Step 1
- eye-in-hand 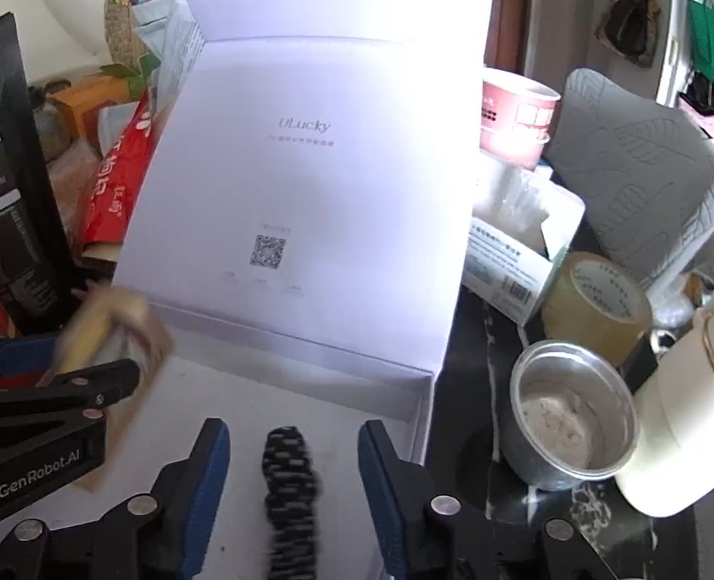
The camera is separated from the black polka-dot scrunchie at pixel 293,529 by 18 cm.
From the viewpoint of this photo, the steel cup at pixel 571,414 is 25 cm away.
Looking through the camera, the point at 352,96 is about 24 cm away.
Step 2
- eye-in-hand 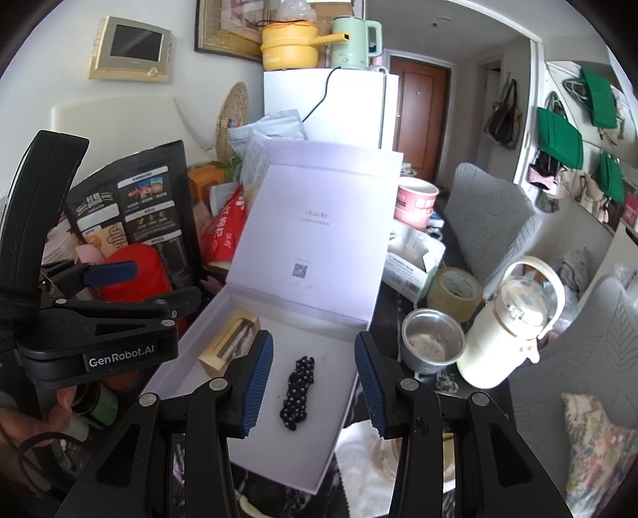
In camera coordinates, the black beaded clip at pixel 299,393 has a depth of 27 cm.
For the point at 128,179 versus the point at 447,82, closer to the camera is the point at 128,179.
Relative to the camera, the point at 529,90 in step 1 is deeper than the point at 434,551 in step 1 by 24 cm.
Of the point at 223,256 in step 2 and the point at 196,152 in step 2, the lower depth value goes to the point at 223,256 in step 2.
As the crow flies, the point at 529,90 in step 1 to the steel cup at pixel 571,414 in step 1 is 27 cm.
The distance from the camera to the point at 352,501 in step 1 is 20 cm.
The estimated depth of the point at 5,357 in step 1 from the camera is 12 cm.
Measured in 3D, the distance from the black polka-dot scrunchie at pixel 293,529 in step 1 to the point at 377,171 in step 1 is 21 cm.
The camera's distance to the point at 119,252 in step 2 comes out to 27 cm.
